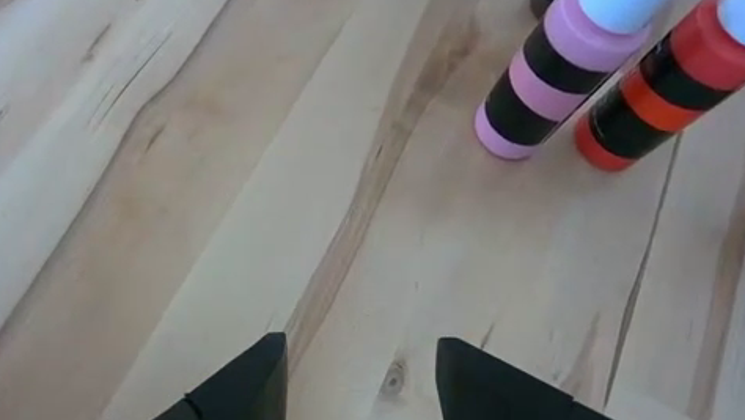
Hit the red bottle at pixel x=673, y=87 from its right side, as seen in the image: would it move toward the picture's middle? Answer: yes
Where should a robot be, left or right of the pink bottle at pixel x=565, y=62, to push it away from the side edge of the picture it's nearest? Answer: right
Using clock directions with 12 straight ahead, is the pink bottle at pixel x=565, y=62 nearer 3 o'clock or 9 o'clock for someone in front of the camera facing it? Answer: 9 o'clock
